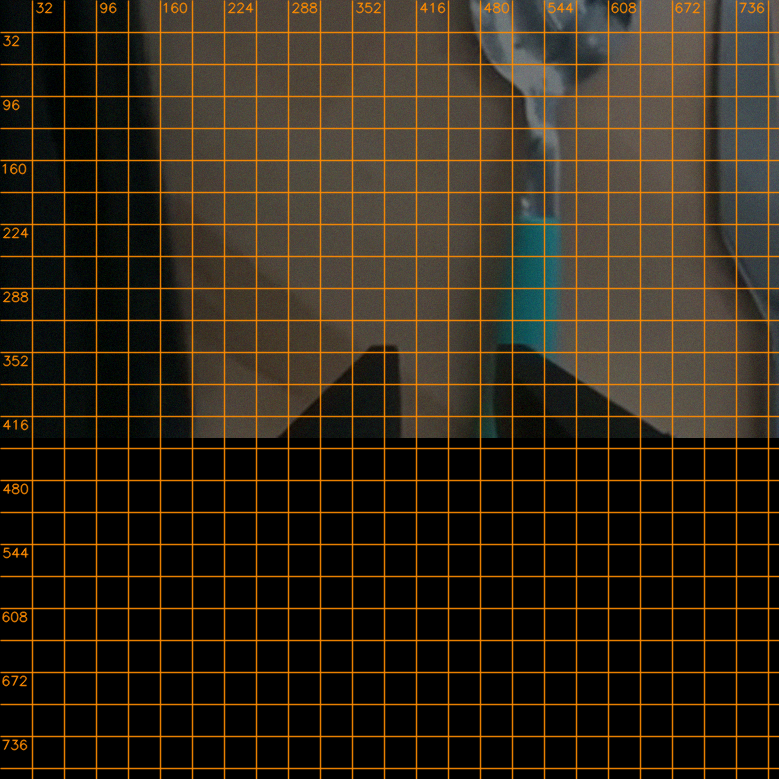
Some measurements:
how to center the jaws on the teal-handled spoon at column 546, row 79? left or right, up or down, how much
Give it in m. Right 0.025 m / up 0.033 m.
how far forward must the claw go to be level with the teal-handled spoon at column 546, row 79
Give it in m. 0.081 m.
